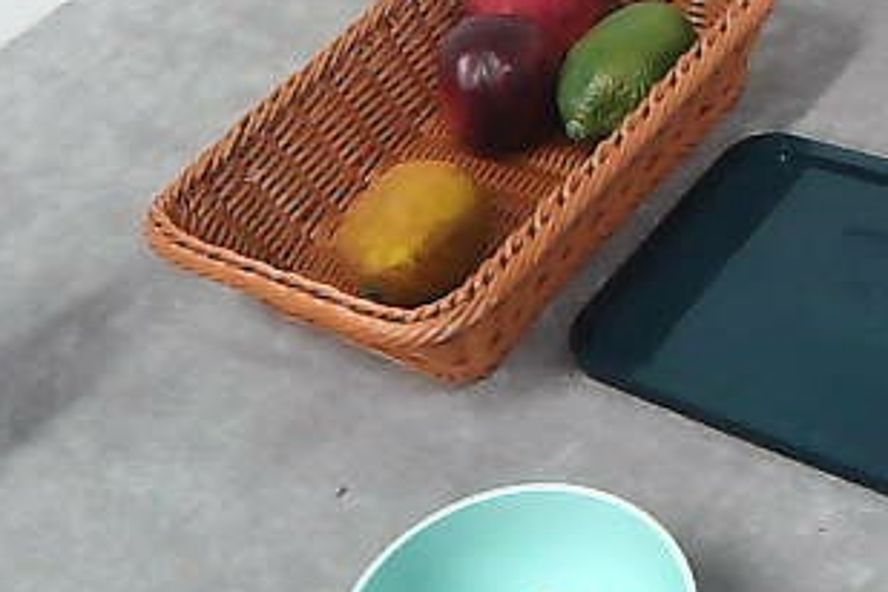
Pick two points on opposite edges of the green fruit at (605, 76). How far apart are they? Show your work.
Physical size ≈ 7.8 cm
Opposite edges: (562, 124), (672, 2)
Apparent size = √((672 - 562)² + (124 - 2)²) = 164 px
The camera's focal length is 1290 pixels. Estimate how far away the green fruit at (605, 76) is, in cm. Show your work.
Distance = focal length · physical size / apparent size = 1290 · 7.8 / 164 = 61.4 cm
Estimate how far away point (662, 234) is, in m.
0.58
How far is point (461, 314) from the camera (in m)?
0.50
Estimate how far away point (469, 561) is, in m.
0.45
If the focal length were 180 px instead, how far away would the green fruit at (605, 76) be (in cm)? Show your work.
Distance = focal length · physical size / apparent size = 180 · 7.8 / 164 = 8.6 cm
